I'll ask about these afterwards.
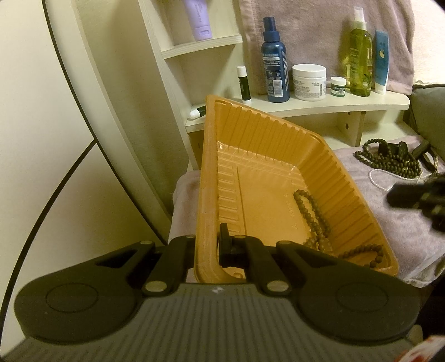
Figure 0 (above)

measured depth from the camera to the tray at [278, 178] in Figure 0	28.4 centimeters
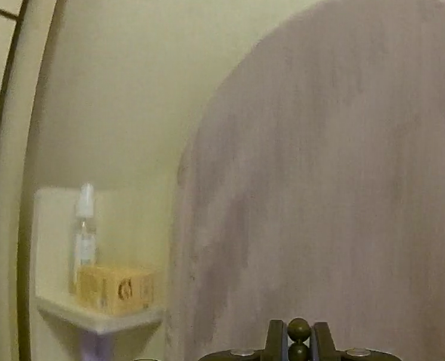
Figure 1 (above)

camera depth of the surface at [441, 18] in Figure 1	32.0 centimeters
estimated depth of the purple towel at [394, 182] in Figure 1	33.3 centimeters
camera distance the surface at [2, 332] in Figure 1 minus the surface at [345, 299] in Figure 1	24.0 centimeters
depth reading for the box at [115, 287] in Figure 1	43.2 centimeters
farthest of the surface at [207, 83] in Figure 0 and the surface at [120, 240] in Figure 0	the surface at [120, 240] in Figure 0
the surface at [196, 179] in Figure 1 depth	45.6 centimeters
